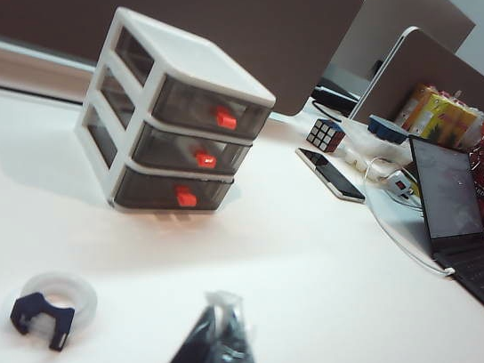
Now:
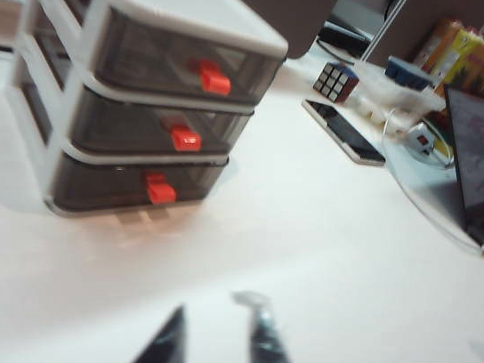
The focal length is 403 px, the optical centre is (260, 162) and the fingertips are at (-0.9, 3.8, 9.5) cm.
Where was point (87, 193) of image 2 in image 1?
[138, 195]
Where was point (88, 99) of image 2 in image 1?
[145, 130]
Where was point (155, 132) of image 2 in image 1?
[185, 155]
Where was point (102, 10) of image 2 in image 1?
[159, 74]
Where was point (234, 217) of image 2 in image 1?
[237, 225]
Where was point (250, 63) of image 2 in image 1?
[250, 111]
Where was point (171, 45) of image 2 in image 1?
[199, 97]
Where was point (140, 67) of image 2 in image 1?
[179, 110]
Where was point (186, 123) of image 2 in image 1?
[206, 150]
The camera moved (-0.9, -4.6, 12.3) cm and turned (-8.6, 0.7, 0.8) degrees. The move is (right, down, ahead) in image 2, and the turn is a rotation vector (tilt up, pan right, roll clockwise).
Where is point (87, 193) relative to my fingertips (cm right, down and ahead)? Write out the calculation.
Same point in image 1: (138, 195)
Lens distortion: small
Corrected for the turn = (138, 195) rotated by (8.6, -0.7, -0.8) degrees = (133, 136)
Parallax in y = 136 - 193 = -57 px
Pixels from centre = 136 - 162 = -26 px
Depth = (focal length × move down - pixels from centre × move ahead) / parallax = (403 × (-4.6) - (-26) × 12.3) / (-57) = (-1853.8 - (-319.8)) / (-57) = -1534 / (-57) = 26.9 cm
Right of the camera = (x - centre x) × depth / focal length = (87 - 260) × 26.9 / 403 = -11.5 cm
Down from the camera = (y - centre y) × depth / focal length = (193 - 162) × 26.9 / 403 = 2.1 cm
From the fingertips = (right, down, depth) - fingertips = (-11.5, 2.1, 26.9) - (-0.9, 3.8, 9.5) = (-10.6, -1.7, 17.4) cm
Between the fingers? no
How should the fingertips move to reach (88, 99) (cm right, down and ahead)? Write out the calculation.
Same point in image 1: (145, 130)
Lens distortion: small
Corrected for the turn = (145, 130) rotated by (8.6, -0.7, -0.8) degrees = (136, 69)
Parallax in x = 136 - 88 = 48 px
Pixels from centre = 136 - 260 = -124 px
Depth = (focal length × move right - pixels from centre × move ahead) / parallax = (403 × (-0.9) - (-124) × 12.3) / 48 = (-362.7 - (-1525.2)) / 48 = 1162.5 / 48 = 24.2 cm
Right of the camera = (x - centre x) × depth / focal length = (88 - 260) × 24.2 / 403 = -10.3 cm
Down from the camera = (y - centre y) × depth / focal length = (99 - 162) × 24.2 / 403 = -3.8 cm
From the fingertips = (right, down, depth) - fingertips = (-10.3, -3.8, 24.2) - (-0.9, 3.8, 9.5) = (-9.4, -7.6, 14.7) cm
Between the fingers? no
